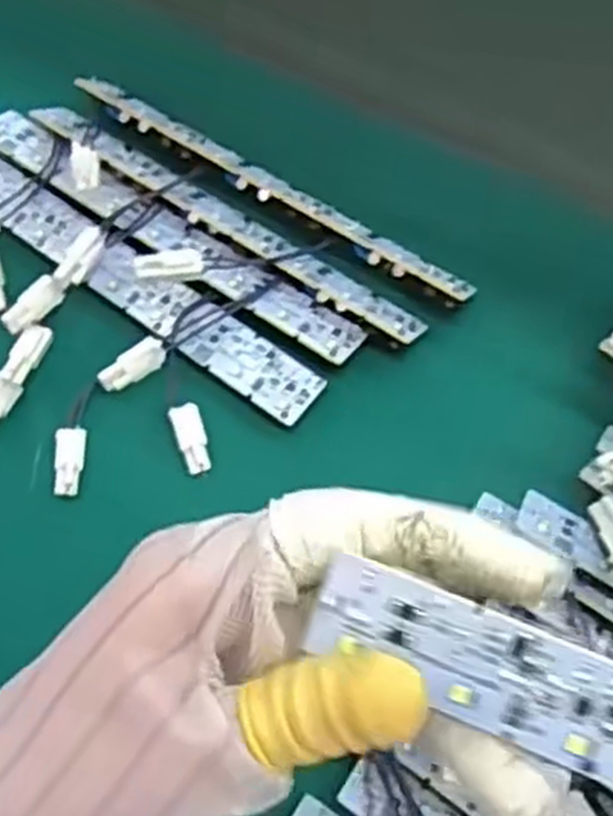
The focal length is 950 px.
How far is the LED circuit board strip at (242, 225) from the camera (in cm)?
39.4
